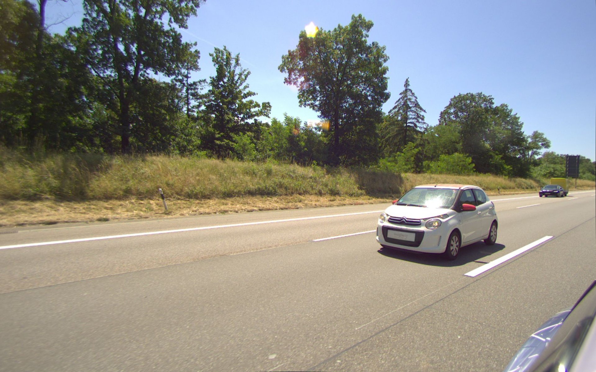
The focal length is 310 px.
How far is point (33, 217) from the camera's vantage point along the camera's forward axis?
10.6 meters

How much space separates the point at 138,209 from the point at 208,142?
1534 centimetres

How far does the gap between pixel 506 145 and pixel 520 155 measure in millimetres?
7563

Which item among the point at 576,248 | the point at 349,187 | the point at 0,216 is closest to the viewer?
the point at 576,248

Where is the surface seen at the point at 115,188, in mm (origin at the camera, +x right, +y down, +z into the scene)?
(-7921, 239, 13704)

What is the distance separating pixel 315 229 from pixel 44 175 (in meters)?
11.1

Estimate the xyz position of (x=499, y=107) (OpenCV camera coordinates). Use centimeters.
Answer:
(4073, -1432, 6093)

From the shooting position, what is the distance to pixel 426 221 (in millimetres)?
6282

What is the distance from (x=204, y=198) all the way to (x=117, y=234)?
24.1ft

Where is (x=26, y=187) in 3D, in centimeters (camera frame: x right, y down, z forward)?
(-1030, 17, 1185)

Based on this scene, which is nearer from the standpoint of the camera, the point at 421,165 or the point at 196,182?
the point at 196,182

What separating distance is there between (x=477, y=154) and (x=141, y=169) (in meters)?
59.4

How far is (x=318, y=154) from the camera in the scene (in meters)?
27.3

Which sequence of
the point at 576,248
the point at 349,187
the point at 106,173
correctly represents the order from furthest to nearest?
the point at 349,187 → the point at 106,173 → the point at 576,248

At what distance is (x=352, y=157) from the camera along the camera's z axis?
38.4 metres

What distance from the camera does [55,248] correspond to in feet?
22.2

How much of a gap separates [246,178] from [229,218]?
6.14 meters

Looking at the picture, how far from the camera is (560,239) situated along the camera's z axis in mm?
8080

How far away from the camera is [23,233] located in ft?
28.9

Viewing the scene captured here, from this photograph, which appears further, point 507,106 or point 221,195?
point 507,106

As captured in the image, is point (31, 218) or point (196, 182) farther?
point (196, 182)

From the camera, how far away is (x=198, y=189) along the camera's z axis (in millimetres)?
16004

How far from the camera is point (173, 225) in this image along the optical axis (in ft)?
34.4
